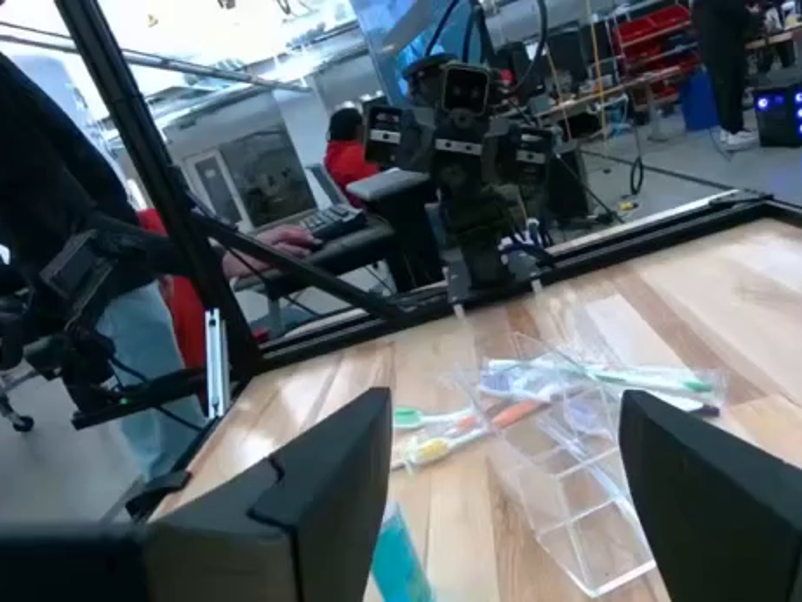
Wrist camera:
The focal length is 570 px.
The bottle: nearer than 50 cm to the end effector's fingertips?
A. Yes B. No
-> A
